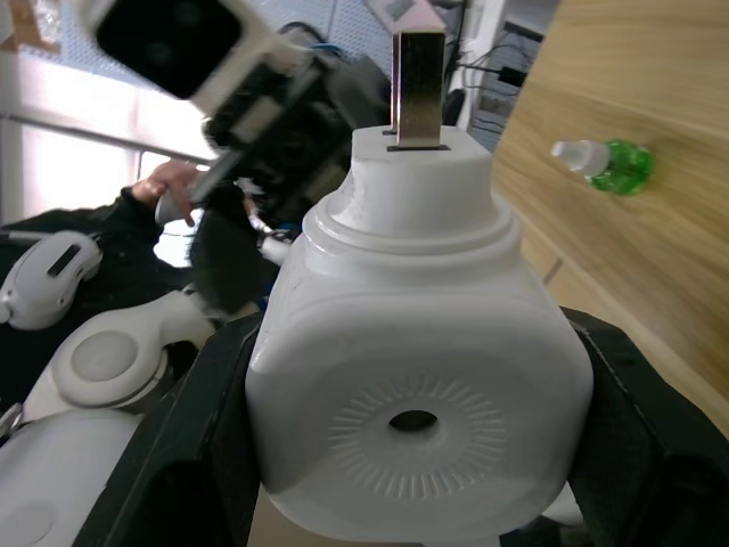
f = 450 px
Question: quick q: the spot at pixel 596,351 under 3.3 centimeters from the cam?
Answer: nope

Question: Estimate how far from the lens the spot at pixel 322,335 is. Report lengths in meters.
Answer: approximately 0.063 meters

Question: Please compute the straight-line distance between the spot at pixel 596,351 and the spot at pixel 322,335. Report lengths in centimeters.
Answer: approximately 4.6 centimeters

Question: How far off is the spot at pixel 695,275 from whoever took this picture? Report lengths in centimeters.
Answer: approximately 33.6 centimeters

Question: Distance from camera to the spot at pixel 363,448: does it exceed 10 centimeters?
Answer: nope

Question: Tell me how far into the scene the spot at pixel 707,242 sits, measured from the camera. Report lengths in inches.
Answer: approximately 13.2 inches

